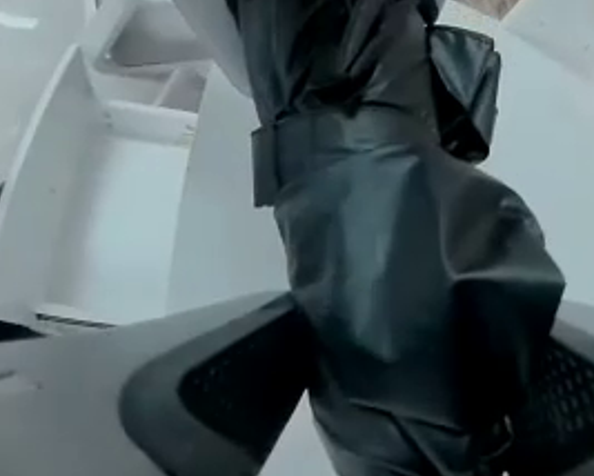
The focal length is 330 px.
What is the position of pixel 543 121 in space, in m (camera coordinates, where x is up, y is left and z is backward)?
(0.133, -0.305, -0.325)

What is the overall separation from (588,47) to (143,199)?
831 mm

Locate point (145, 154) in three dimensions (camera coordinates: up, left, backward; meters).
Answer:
(0.141, 0.288, -0.630)

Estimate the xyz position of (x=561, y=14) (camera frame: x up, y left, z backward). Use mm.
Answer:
(305, -367, -303)

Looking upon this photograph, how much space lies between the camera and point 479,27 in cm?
33.6

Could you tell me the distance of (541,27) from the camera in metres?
0.332

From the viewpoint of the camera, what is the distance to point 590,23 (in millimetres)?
304

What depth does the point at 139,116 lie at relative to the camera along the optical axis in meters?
0.572

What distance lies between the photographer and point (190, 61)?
0.635 meters

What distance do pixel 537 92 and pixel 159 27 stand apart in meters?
0.659

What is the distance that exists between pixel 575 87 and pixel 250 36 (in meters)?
0.526

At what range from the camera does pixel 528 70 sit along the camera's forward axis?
34.2 cm

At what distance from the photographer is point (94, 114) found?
0.564 m

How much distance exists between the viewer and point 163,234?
62.2cm

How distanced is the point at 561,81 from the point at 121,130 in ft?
2.505

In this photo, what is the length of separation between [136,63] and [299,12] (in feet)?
2.186

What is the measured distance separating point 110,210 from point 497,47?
685 millimetres

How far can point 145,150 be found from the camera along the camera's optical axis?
2.069 feet
